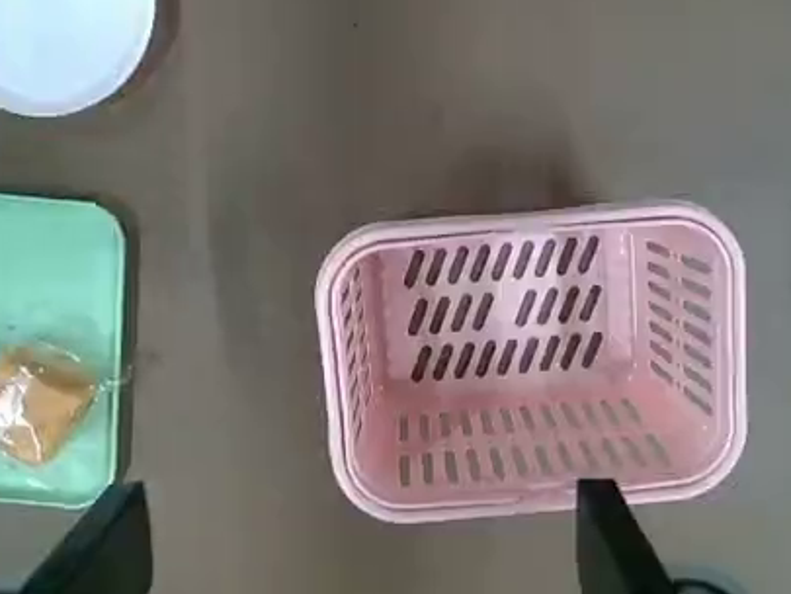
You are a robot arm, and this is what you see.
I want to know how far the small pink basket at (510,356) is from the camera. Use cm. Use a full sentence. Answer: The estimated depth of the small pink basket at (510,356) from the camera is 65 cm.
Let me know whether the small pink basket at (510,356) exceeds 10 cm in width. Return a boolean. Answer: True
